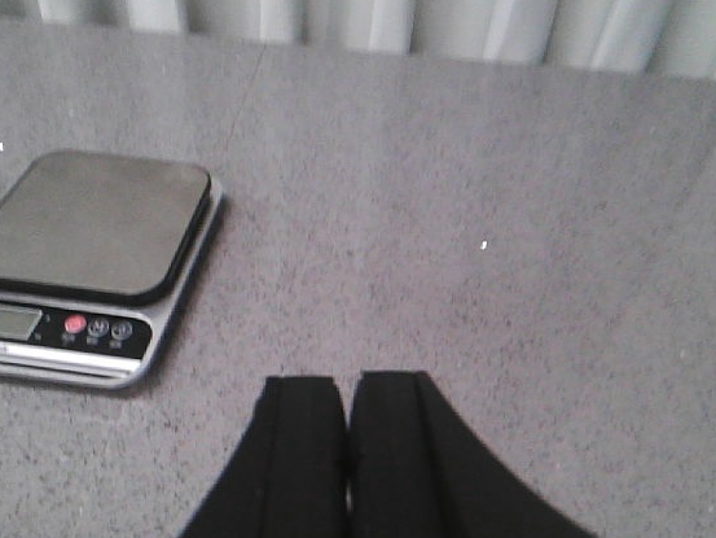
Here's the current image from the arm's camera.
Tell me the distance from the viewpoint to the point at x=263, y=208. 51.8 cm.
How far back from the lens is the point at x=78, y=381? 36.5 cm.
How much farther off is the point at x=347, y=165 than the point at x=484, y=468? 49.0 cm.
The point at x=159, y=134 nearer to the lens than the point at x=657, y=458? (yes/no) No.
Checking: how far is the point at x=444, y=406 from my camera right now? 9.9 cm.
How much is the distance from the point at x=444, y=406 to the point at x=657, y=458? 33.8 cm.
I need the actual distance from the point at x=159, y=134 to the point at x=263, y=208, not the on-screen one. 14.5 cm.
